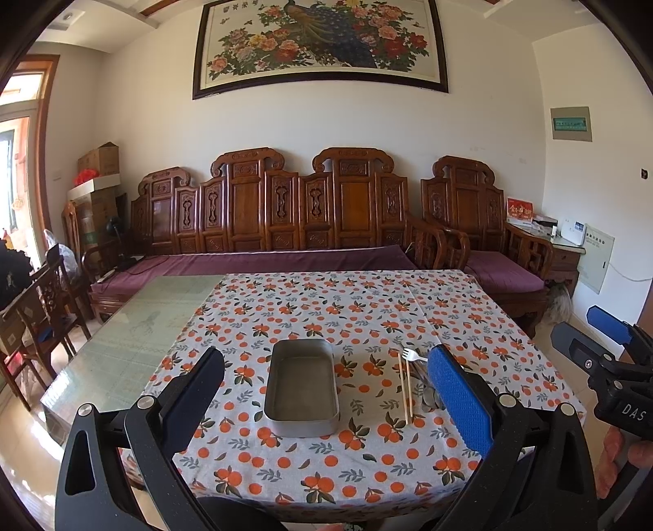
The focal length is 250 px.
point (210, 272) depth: 4.2 feet
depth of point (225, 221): 5.2 feet
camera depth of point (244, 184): 5.0 feet
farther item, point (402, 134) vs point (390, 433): point (402, 134)
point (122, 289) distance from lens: 3.6 feet
